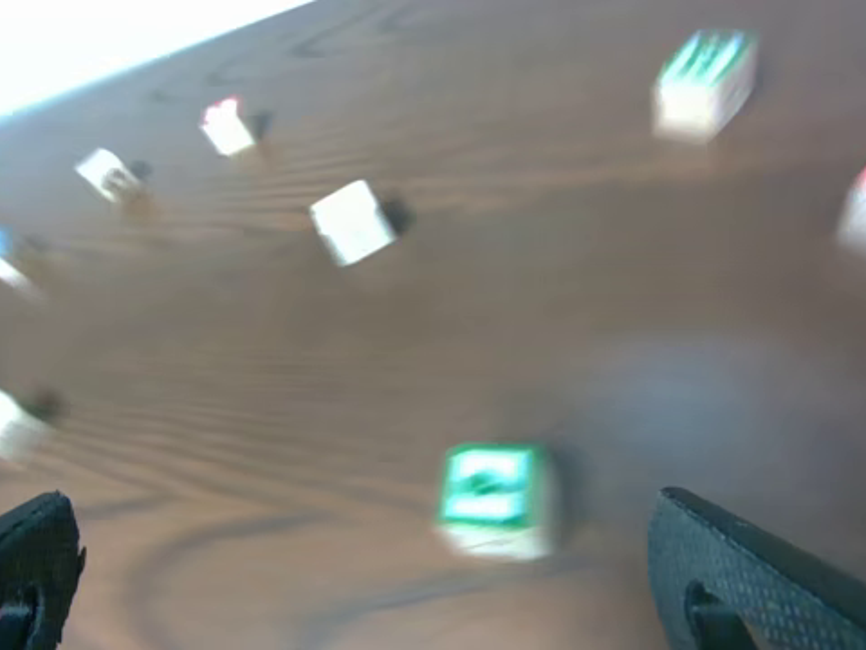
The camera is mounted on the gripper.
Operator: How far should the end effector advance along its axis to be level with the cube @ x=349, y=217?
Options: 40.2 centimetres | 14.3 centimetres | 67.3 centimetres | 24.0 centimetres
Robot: 24.0 centimetres
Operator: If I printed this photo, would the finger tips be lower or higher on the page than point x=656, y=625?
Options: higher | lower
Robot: higher
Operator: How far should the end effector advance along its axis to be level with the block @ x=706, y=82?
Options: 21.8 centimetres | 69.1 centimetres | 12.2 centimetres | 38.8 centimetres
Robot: 21.8 centimetres
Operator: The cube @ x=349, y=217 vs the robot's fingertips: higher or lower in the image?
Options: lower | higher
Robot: higher
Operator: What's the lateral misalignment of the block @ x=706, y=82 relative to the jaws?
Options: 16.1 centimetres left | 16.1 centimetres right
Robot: 16.1 centimetres right
